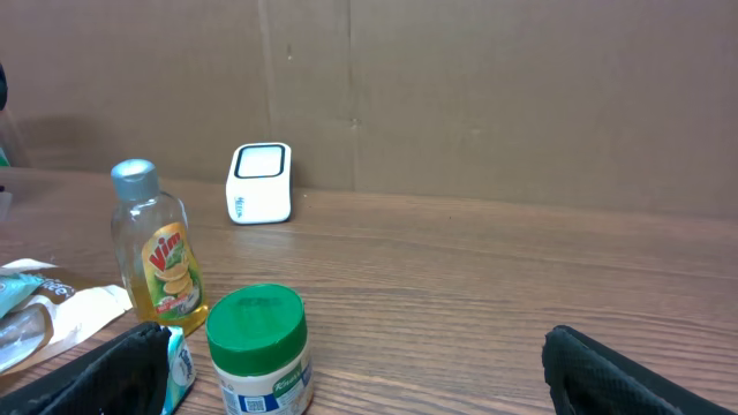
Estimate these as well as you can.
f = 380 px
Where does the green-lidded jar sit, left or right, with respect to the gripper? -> Left
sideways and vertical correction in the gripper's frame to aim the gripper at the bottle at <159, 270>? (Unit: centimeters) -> Left by 17.4 cm, down by 10.7 cm
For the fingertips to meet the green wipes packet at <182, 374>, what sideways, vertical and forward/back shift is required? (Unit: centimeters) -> Left by 14.1 cm, down by 16.4 cm, forward by 13.2 cm
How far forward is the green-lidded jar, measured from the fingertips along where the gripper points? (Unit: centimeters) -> Approx. 11.9 cm
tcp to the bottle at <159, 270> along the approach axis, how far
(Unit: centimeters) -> Approx. 18.8 cm
